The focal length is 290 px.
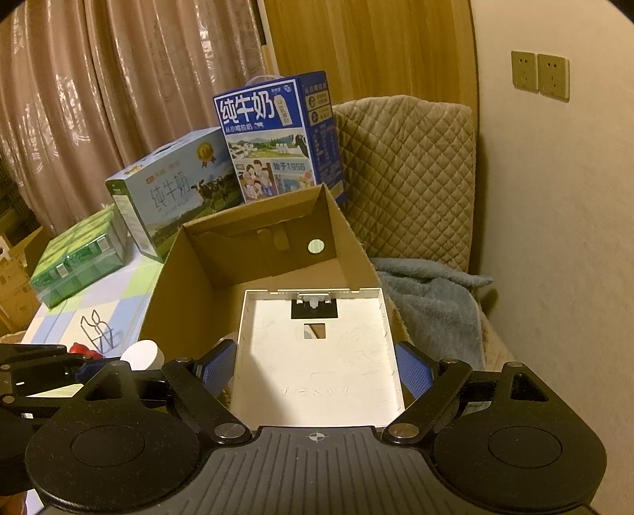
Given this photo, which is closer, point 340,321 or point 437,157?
point 340,321

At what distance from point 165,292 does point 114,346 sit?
0.227m

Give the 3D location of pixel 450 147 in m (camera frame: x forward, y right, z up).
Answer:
(0.604, 0.316, 0.299)

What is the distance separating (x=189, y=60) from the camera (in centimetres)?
105.0

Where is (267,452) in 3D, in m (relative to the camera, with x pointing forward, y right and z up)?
(0.051, -0.010, -0.035)

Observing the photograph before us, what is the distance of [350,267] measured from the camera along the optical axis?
35.5cm

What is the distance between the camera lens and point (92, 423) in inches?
1.87

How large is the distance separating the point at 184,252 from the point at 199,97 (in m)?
1.213

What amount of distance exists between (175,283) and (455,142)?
0.651 metres

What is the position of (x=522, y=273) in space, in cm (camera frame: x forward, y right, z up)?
(63.2, 53.3, 0.5)

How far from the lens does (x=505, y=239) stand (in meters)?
0.681

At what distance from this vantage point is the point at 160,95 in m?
1.154

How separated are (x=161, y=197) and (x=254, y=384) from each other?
0.516 m

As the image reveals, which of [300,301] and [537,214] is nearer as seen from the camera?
[300,301]

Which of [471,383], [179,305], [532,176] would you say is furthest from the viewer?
[532,176]

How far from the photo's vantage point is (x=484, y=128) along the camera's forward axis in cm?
62.9

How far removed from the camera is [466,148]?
1.980 feet

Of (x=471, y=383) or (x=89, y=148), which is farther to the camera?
(x=89, y=148)

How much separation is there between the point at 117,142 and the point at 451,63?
4.844 ft

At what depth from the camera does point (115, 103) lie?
3.361 ft

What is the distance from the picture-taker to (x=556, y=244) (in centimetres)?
48.6

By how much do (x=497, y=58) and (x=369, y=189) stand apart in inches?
18.79

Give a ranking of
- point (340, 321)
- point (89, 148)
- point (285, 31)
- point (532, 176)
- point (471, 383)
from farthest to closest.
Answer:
1. point (89, 148)
2. point (532, 176)
3. point (285, 31)
4. point (340, 321)
5. point (471, 383)
